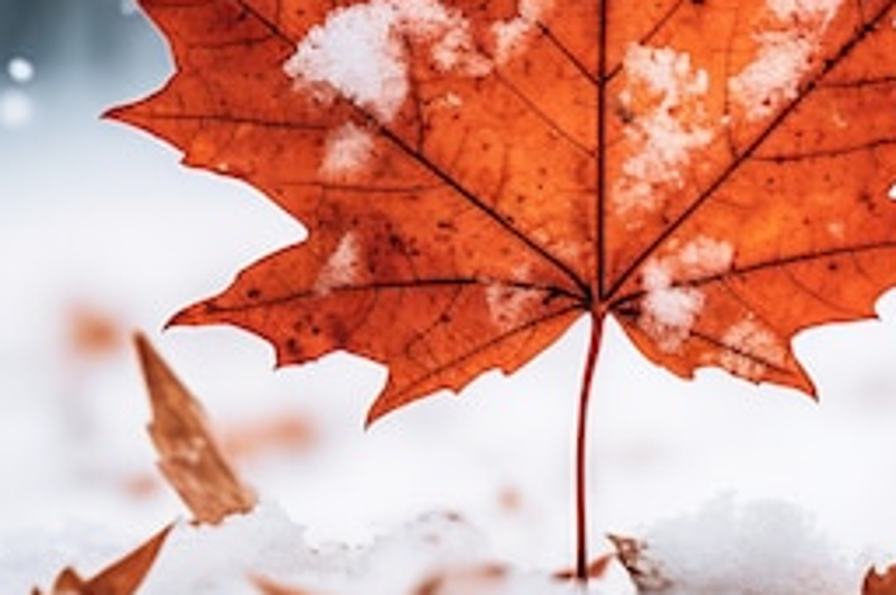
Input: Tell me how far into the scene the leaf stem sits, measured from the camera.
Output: Approximately 24.7 cm.
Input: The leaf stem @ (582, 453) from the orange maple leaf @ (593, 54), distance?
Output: Approximately 4.1 cm.
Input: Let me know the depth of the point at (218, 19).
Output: Approximately 24.4 cm.
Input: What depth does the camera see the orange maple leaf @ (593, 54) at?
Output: Approximately 24.9 cm.
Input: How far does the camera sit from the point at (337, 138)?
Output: Approximately 24.5 cm.
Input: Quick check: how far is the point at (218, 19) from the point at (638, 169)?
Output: Approximately 4.6 cm.
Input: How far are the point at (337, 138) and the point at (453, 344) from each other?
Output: Approximately 2.5 cm.
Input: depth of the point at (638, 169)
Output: Approximately 25.0 cm.
